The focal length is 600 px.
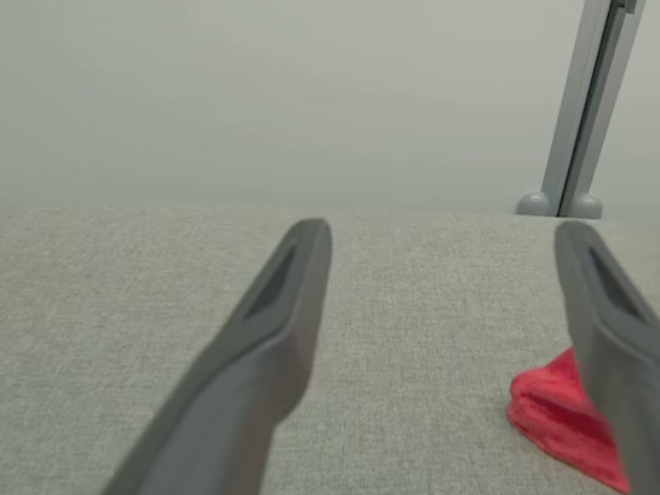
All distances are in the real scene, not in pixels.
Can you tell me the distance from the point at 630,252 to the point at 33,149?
0.640m

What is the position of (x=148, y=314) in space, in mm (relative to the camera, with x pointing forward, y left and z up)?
(312, 85, -31)

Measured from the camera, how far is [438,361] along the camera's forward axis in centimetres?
27.6

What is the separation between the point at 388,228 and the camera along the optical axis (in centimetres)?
39.6

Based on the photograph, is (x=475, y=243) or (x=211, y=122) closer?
(x=475, y=243)

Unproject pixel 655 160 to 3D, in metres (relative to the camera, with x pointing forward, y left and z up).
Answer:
(0.666, -0.402, 0.107)

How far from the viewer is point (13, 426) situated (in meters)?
0.255

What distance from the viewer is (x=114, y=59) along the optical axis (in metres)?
0.655

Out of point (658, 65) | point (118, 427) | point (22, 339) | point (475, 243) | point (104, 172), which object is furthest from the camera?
point (104, 172)

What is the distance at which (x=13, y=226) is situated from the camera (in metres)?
0.396

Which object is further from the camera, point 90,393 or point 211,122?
point 211,122

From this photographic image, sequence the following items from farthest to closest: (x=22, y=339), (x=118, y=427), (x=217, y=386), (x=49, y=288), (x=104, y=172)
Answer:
(x=104, y=172) > (x=49, y=288) > (x=22, y=339) > (x=118, y=427) > (x=217, y=386)

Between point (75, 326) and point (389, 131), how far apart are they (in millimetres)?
443

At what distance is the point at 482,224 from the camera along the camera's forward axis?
15.81 inches

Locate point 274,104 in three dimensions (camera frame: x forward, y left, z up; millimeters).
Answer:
(666, 60, 158)

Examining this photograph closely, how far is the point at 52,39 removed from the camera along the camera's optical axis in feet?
2.128

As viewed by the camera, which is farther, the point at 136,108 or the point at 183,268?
the point at 136,108

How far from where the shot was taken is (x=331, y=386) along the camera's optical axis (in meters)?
0.265

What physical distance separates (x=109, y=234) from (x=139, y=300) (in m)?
0.082

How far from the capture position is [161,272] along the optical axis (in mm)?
346

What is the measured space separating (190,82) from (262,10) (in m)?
0.113

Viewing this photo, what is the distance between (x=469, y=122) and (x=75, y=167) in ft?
1.467

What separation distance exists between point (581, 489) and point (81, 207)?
1.134 ft
